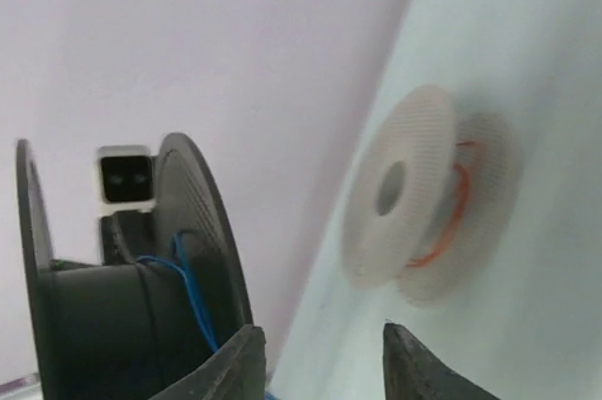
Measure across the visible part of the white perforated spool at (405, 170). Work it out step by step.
Real size ≈ 19.2 cm
Opposite edges: (352, 283), (444, 90)
Size in the image = √((444 - 352)² + (283 - 90)²) = 214 px
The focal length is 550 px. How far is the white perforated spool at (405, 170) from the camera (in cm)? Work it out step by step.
Distance = focal length × real size / size in the image = 550 × 19.2 / 214 = 49.3 cm
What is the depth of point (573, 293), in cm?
35.3
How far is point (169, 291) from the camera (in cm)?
24.8
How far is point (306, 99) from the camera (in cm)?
85.9
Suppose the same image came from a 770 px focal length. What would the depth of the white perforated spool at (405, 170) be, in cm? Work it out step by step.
Distance = focal length × real size / size in the image = 770 × 19.2 / 214 = 69.1 cm
